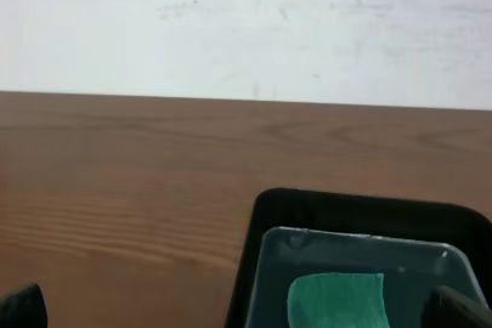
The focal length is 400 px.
> Along the approach direction, how far is the small rectangular black tray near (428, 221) past the fingertips? A rough figure will do.
20 cm
> The small rectangular black tray sideways from the fingers: how far? A rough figure will do.
right: 16 cm
